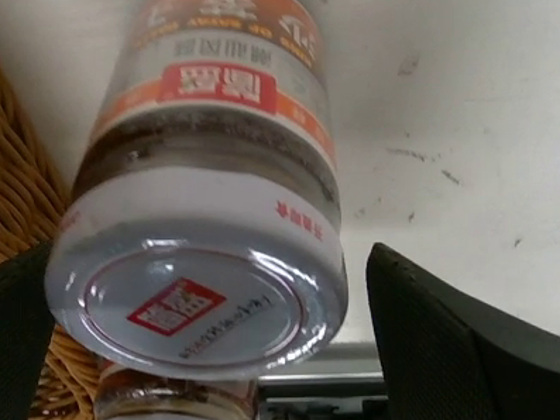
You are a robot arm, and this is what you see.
Q: What is the distance between the camera and the surface at 35,23? Roughly is fine.
A: 16cm
Q: What is the distance between the camera and the surface at 292,330? Roughly is fine.
A: 12cm
Q: What is the distance between the camera and the surface at 464,282? Roughly is fine.
A: 27cm
Q: What is the distance between the camera and the surface at 550,179? Roughly is fine.
A: 22cm
Q: What is the distance between the camera and the surface at 502,302? Roughly is fine.
A: 28cm
Q: What is the distance between the camera and the surface at 272,13? Roughly is fine.
A: 14cm
Q: What's the length of the vector from the surface at 464,282 to the surface at 550,179? Roughly is fine.
A: 7cm
